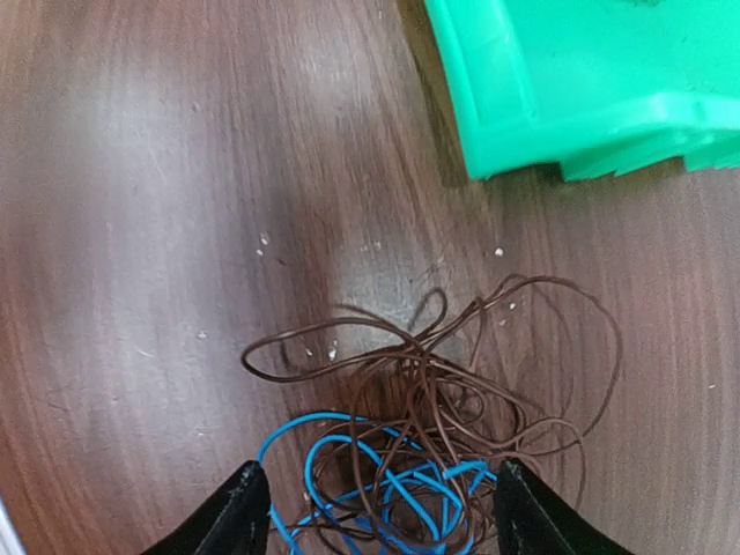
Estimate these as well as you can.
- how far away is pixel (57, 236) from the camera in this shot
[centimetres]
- In camera coordinates, pixel (57, 236) has a depth of 13.1 centimetres.
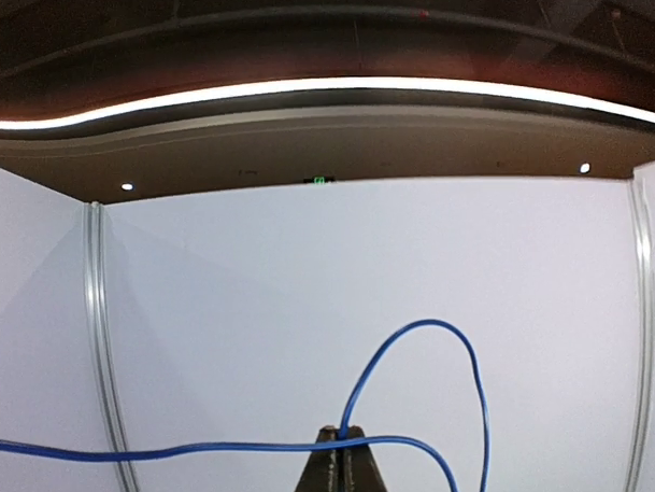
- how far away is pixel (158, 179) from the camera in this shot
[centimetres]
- In camera coordinates, pixel (158, 179) has a depth of 358.9 centimetres.
